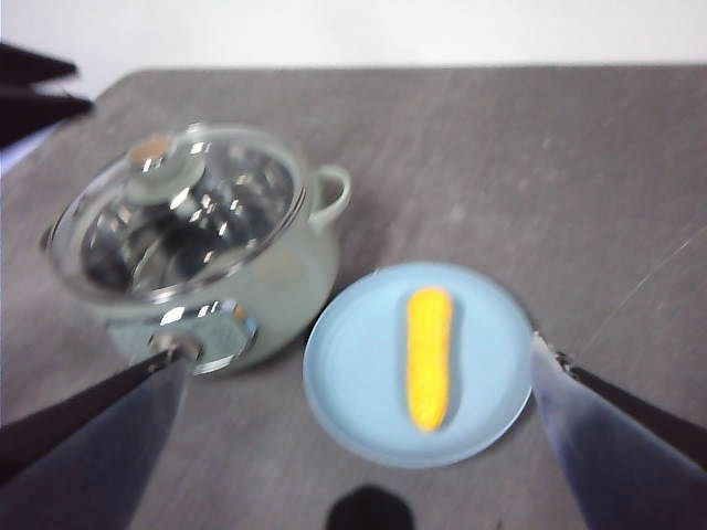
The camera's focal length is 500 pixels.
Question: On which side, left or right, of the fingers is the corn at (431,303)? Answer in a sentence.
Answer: The corn at (431,303) lies to the gripper's right.

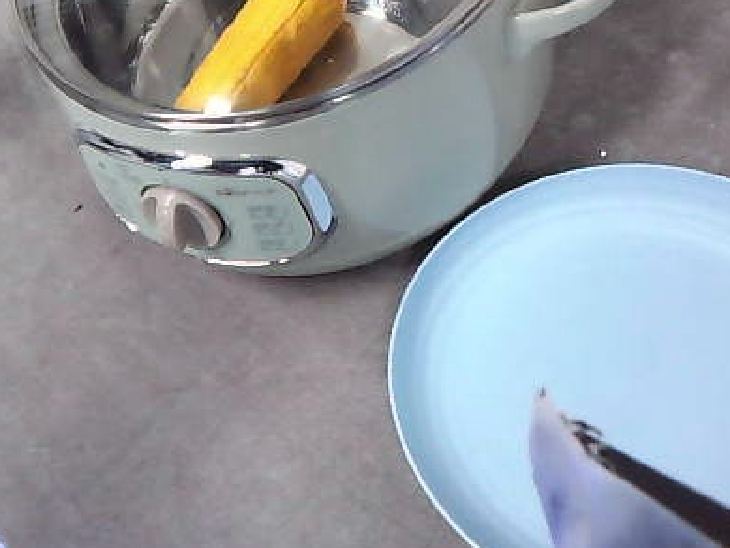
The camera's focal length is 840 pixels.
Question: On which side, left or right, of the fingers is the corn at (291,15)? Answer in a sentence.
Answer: The corn at (291,15) lies to the gripper's right.

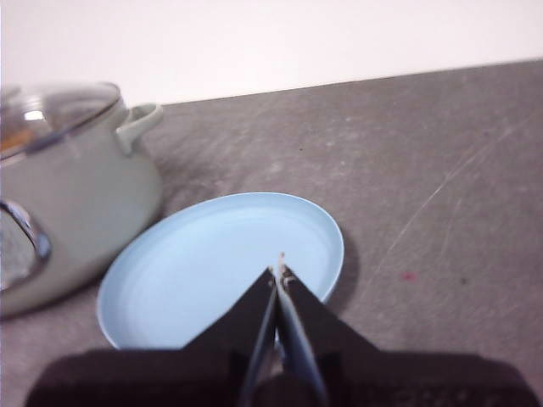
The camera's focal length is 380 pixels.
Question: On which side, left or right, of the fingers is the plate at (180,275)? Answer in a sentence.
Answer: The plate at (180,275) lies to the gripper's left.

